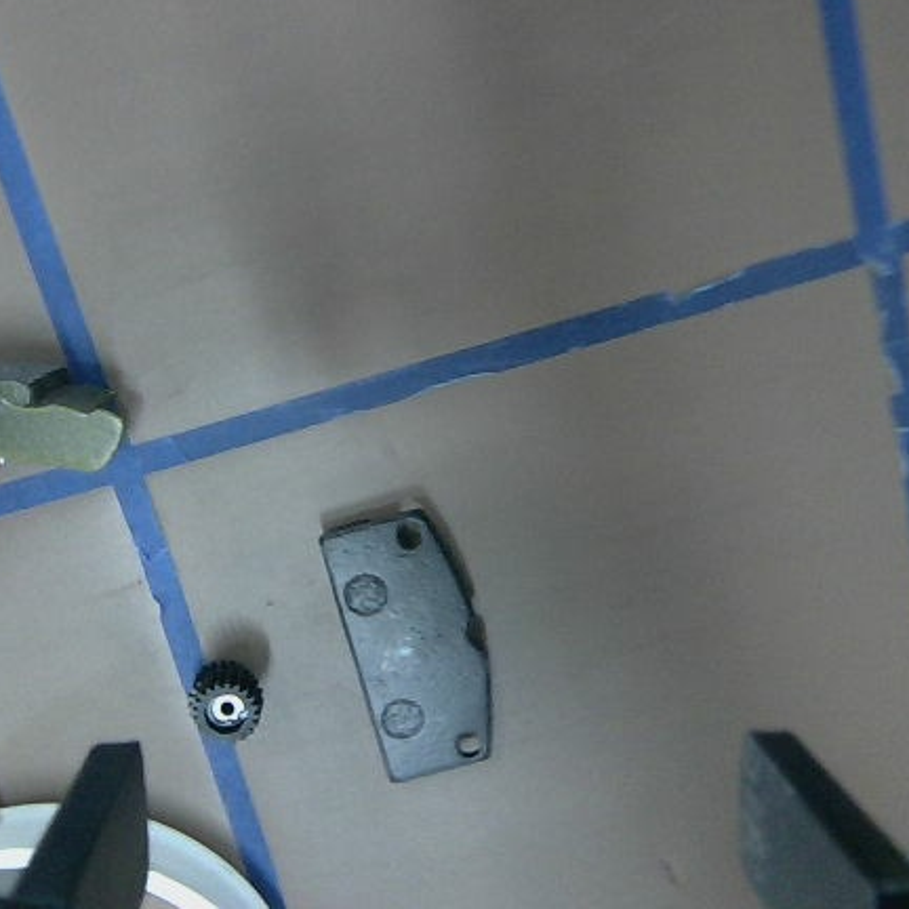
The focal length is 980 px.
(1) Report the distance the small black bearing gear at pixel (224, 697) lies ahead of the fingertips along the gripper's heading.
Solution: Around 14.0cm to go.
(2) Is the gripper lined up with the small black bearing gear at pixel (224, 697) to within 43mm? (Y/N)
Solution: N
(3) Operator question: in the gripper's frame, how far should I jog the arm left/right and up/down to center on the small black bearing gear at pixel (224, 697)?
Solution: Go 5.6cm left and 4.9cm down.
